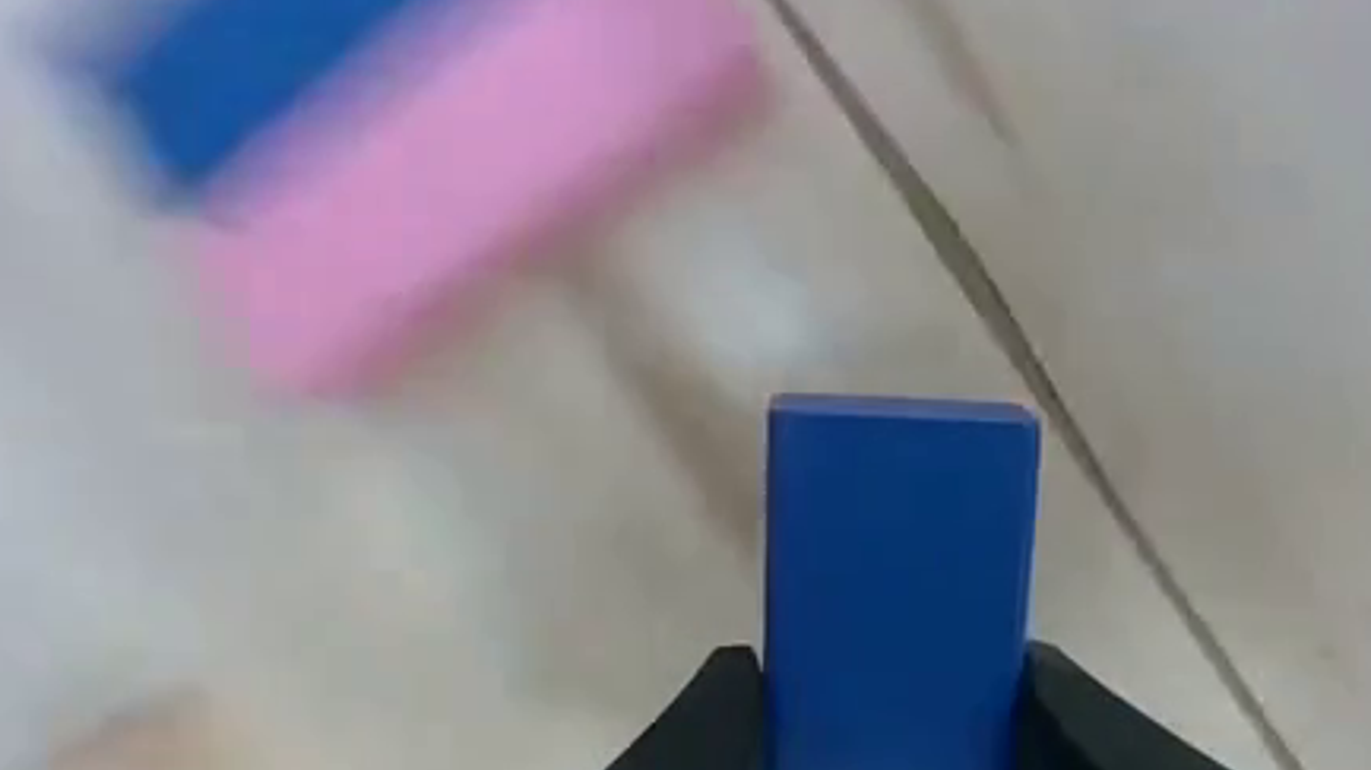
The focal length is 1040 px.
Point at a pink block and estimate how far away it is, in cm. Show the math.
Pixel: (530, 99)
Endpoints: (395, 34), (539, 239)
Apparent size = √((539 − 395)² + (239 − 34)²) = 251 px
Actual size ≈ 2.9 cm
Distance from the camera = focal length × actual size ÷ apparent size = 1040 × 2.9 ÷ 251 = 12.0 cm
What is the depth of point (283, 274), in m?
0.133
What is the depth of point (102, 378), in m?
0.155
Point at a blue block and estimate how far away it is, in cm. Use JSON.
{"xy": [903, 480], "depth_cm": 8.9}
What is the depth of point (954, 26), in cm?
12.7
